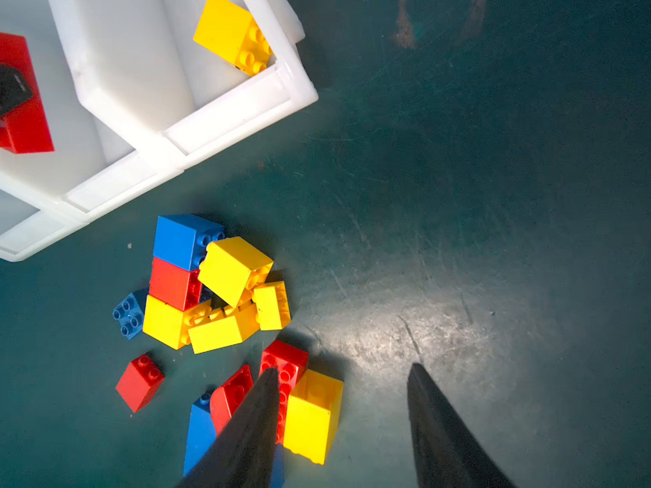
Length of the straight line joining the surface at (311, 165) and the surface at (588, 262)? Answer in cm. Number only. 18.6
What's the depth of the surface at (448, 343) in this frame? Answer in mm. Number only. 189
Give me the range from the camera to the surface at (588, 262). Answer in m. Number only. 0.156
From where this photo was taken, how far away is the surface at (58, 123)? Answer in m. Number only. 0.245
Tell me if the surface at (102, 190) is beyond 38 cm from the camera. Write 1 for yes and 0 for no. 0
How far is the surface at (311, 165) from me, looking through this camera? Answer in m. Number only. 0.207
